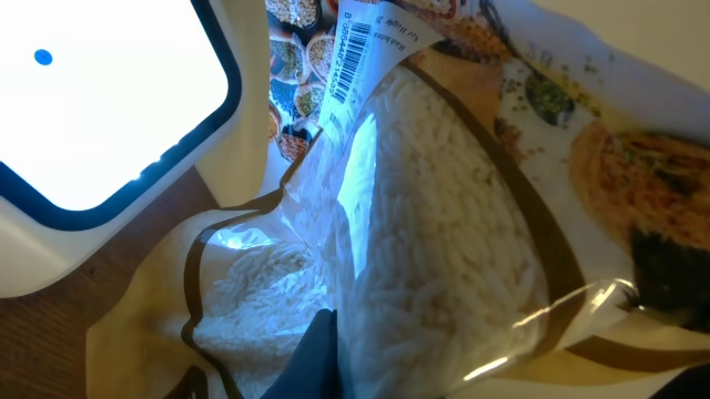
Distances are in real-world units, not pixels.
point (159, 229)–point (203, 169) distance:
5 centimetres.
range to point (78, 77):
10 centimetres.
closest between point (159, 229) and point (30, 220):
Point (30, 220).
